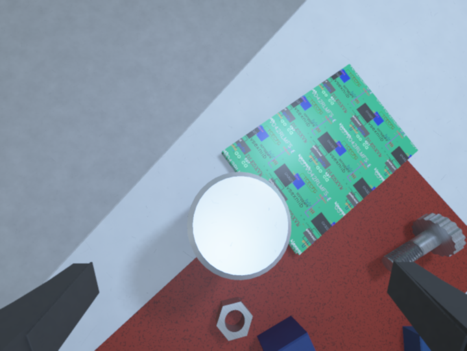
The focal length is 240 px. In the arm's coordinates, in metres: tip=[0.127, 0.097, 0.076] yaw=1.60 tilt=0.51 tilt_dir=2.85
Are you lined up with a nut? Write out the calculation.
Nut: pixel (238, 327)
Going straight down, the gripper lands at: (221, 250)
Error right in the picture: about 0.026 m
Error up in the picture: about -0.089 m
Picture right, in the arm's axes = (cos(yaw), sin(yaw)) = (cos(1.60), sin(1.60)) = (-0.029, 1.000)
Picture up, in the arm's axes = (-sin(yaw), cos(yaw)) = (-1.000, -0.029)
Move = error right * picture right + error up * picture up = 0.026 * (-0.029, 1.000) + (-0.089) * (-1.000, -0.029) = (0.088, 0.029) m
New position = tip + move = (0.127, 0.097) + (0.088, 0.029) = (0.215, 0.126) m
Distance to move = sqrt(0.088^2 + 0.029^2) = 0.093 m
Lined up (within 0.02 m)? 0.093 >= 0.02, so no
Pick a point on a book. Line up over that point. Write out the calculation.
Book: pixel (324, 153)
Going straight down, the gripper lands at: (221, 250)
Error right in the picture: about 0.135 m
Error up in the picture: about 0.097 m
Picture right, in the arm's axes = (cos(yaw), sin(yaw)) = (cos(1.60), sin(1.60)) = (-0.029, 1.000)
Picture up, in the arm's axes = (-sin(yaw), cos(yaw)) = (-1.000, -0.029)
Move = error right * picture right + error up * picture up = 0.135 * (-0.029, 1.000) + 0.097 * (-1.000, -0.029) = (-0.101, 0.132) m
New position = tip + move = (0.127, 0.097) + (-0.101, 0.132) = (0.026, 0.229) m
Distance to move = sqrt((-0.101)^2 + 0.132^2) = 0.166 m
Lined up already (within 0.02 m)? 0.166 >= 0.02, so no
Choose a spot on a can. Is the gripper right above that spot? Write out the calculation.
Can: pixel (239, 225)
Going straight down, the gripper lands at: (221, 250)
Error right in the picture: about 0.011 m
Error up in the picture: about 0.016 m
Picture right, in the arm's axes = (cos(yaw), sin(yaw)) = (cos(1.60), sin(1.60)) = (-0.029, 1.000)
Picture up, in the arm's axes = (-sin(yaw), cos(yaw)) = (-1.000, -0.029)
Move = error right * picture right + error up * picture up = 0.011 * (-0.029, 1.000) + 0.016 * (-1.000, -0.029) = (-0.016, 0.011) m
New position = tip + move = (0.127, 0.097) + (-0.016, 0.011) = (0.111, 0.108) m
Distance to move = sqrt((-0.016)^2 + 0.011^2) = 0.019 m
Lined up (within 0.02 m)? 0.019 < 0.02, so yes
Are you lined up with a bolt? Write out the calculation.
Bolt: pixel (427, 240)
Going straight down, the gripper lands at: (221, 250)
Error right in the picture: about 0.238 m
Error up in the picture: about -0.006 m, after correcting for the viewing angle (in raw pixels, the point is above the landing spot)
Picture right, in the arm's axes = (cos(yaw), sin(yaw)) = (cos(1.60), sin(1.60)) = (-0.029, 1.000)
Picture up, in the arm's axes = (-sin(yaw), cos(yaw)) = (-1.000, -0.029)
Move = error right * picture right + error up * picture up = 0.238 * (-0.029, 1.000) + (-0.006) * (-1.000, -0.029) = (-0.001, 0.238) m
New position = tip + move = (0.127, 0.097) + (-0.001, 0.238) = (0.126, 0.335) m
Distance to move = sqrt((-0.001)^2 + 0.238^2) = 0.238 m
Lined up (within 0.02 m)? 0.238 >= 0.02, so no
